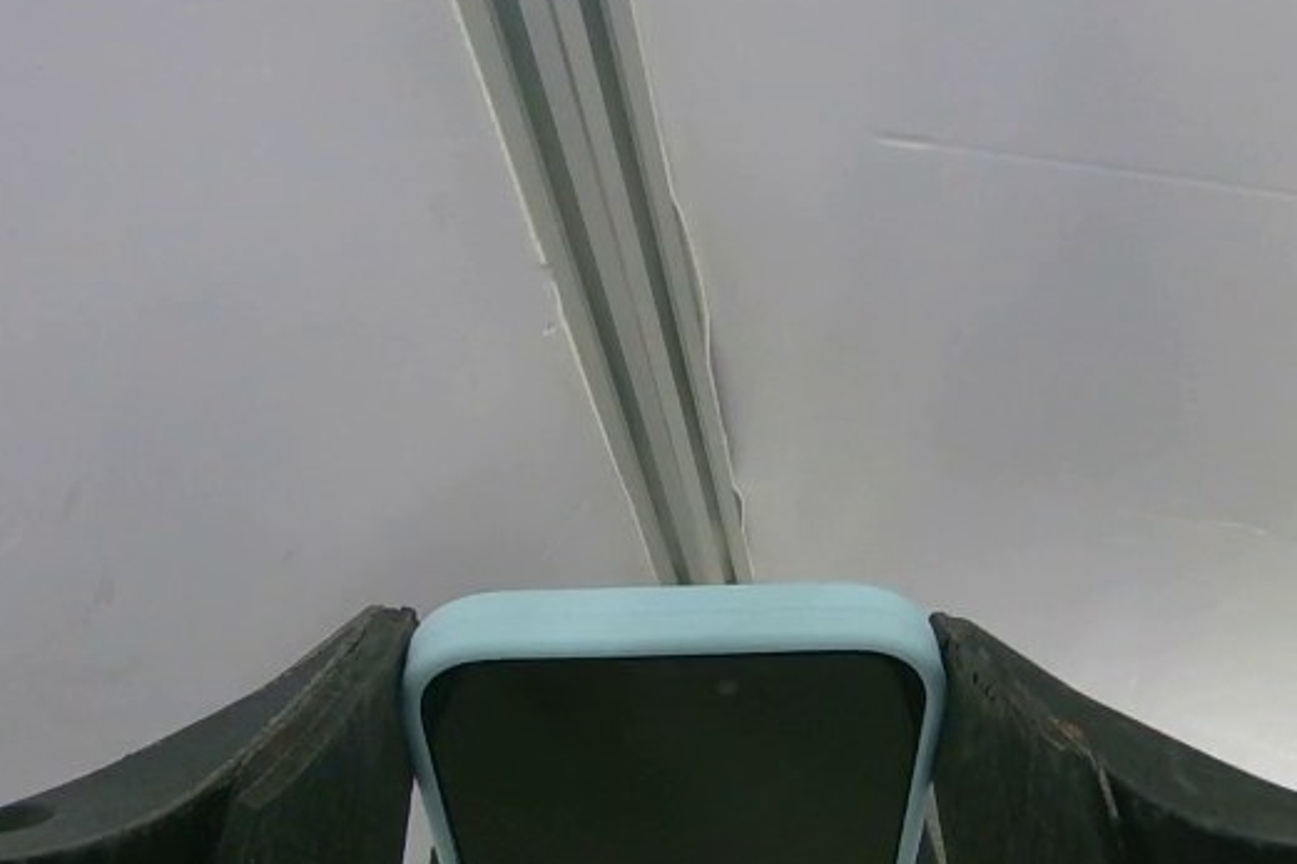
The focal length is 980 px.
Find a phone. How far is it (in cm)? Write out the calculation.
Position in the image: (675, 780)
Opposite edges: (436, 855), (914, 848)
Span in the image = sqrt((914 - 436)^2 + (855 - 848)^2) = 478 px
Physical span ≈ 7.4 cm
Depth = focal length * physical span / span in the image = 980 * 7.4 / 478 = 15.2 cm
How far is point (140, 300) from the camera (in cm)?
19.0
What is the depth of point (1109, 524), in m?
0.307
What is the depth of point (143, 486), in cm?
20.4
